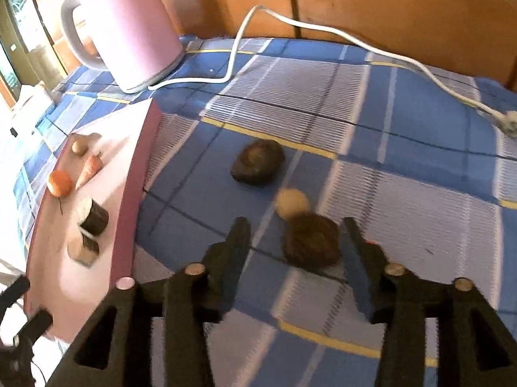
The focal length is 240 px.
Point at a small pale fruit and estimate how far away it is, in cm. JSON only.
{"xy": [292, 201], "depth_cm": 17.9}
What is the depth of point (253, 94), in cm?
29.1
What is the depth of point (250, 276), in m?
0.164
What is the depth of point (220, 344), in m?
0.129
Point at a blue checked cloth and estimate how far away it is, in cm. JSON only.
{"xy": [418, 127], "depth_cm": 23.4}
